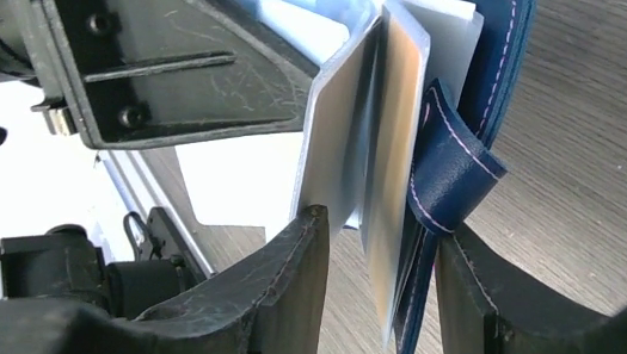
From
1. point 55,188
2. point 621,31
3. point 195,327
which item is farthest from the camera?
point 55,188

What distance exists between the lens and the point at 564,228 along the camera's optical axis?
0.739 ft

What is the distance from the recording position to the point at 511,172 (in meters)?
0.248

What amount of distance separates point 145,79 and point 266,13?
0.153ft

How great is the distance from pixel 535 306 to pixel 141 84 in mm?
141

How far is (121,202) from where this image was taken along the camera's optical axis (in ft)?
2.130

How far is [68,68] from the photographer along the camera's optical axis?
164mm

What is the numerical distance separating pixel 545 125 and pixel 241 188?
0.478 ft

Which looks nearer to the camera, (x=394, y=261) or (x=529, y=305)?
(x=529, y=305)

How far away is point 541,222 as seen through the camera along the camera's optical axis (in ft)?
0.770

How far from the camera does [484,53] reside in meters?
0.123

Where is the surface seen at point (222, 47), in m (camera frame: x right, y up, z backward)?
(-0.026, 0.038, -0.155)

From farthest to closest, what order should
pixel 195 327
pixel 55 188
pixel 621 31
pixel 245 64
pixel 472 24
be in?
pixel 55 188 → pixel 621 31 → pixel 245 64 → pixel 472 24 → pixel 195 327

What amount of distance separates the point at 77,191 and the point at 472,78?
72.4 centimetres

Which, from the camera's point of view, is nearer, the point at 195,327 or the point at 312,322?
the point at 195,327

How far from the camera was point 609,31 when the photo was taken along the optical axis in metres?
0.213

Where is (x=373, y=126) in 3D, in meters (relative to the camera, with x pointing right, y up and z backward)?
(0.017, 0.014, -0.146)

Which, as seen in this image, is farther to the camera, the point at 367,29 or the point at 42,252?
the point at 42,252

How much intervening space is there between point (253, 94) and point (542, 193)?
0.152m

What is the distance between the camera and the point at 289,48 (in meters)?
0.150

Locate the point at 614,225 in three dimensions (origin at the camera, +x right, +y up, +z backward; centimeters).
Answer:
(13.0, -2.2, -20.8)

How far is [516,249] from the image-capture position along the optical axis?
0.244 metres
